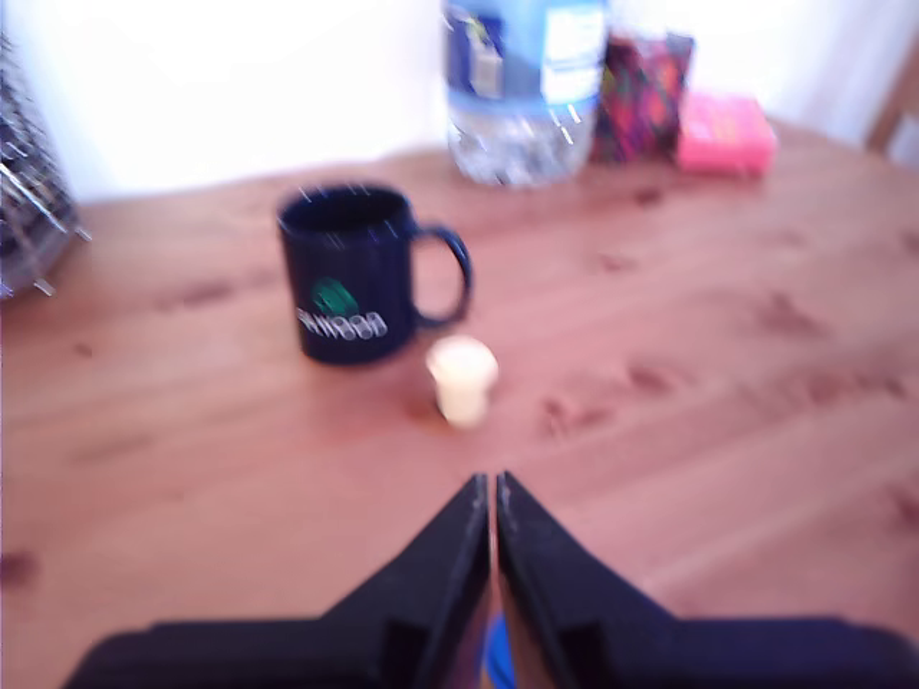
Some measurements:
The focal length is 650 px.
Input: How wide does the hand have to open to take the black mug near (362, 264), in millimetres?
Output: Roughly 109 millimetres
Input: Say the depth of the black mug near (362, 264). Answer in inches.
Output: Roughly 14.6 inches
